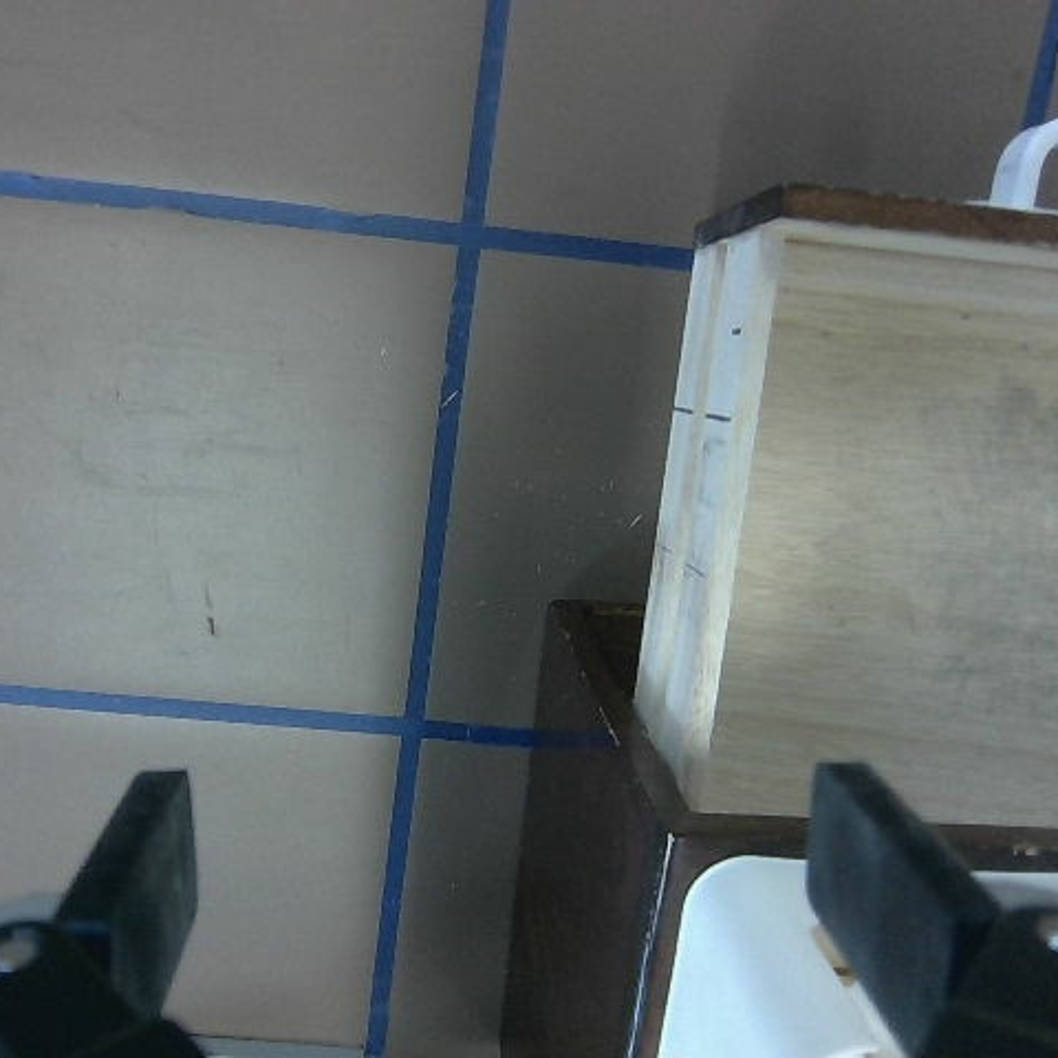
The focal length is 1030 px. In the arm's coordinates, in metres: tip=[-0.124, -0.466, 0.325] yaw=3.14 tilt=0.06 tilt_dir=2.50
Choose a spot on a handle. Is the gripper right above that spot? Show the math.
Handle: at (1023, 166)
Spot straight below the gripper: (433, 441)
Error right in the picture: about 0.176 m
Error up in the picture: about 0.102 m
Picture right, in the arm's axes = (cos(yaw), sin(yaw)) = (cos(3.14), sin(3.14)) = (-1.000, 0.002)
Picture up, in the arm's axes = (-sin(yaw), cos(yaw)) = (-0.002, -1.000)
Move = error right * picture right + error up * picture up = 0.176 * (-1.000, 0.002) + 0.102 * (-0.002, -1.000) = (-0.176, -0.102) m
Target = tip + move = (-0.124, -0.466) + (-0.176, -0.102) = (-0.300, -0.568) m
Length of the move = sqrt((-0.176)^2 + (-0.102)^2) = 0.203 m
Lined up (within 0.02 m)? 0.203 >= 0.02, so no
